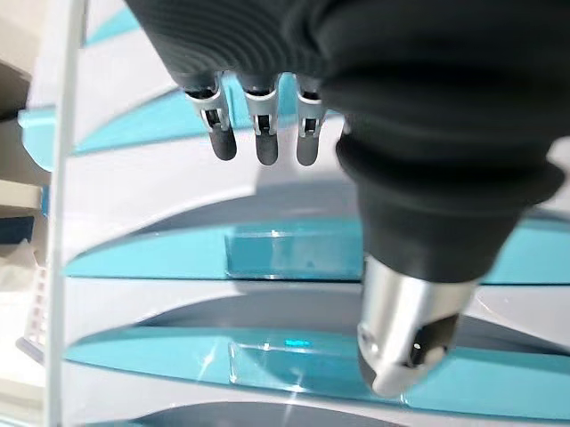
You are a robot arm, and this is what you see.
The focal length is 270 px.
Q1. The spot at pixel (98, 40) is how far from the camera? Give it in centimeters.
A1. 23.8 centimeters

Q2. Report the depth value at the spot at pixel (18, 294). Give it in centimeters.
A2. 92.5 centimeters

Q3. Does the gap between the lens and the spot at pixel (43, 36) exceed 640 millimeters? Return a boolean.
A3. false

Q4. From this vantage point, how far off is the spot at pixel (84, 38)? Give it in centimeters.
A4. 24.5 centimeters

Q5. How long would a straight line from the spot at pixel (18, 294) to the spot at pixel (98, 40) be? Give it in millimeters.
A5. 1055 millimeters

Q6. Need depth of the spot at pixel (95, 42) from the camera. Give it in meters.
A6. 0.240 meters

